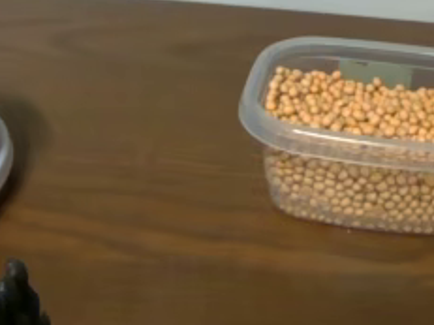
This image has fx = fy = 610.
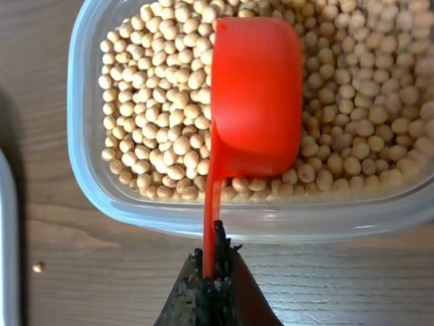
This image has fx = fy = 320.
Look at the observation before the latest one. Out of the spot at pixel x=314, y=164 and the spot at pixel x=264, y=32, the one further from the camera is the spot at pixel x=264, y=32.
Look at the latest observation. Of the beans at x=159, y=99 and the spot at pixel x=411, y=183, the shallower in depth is the spot at pixel x=411, y=183.
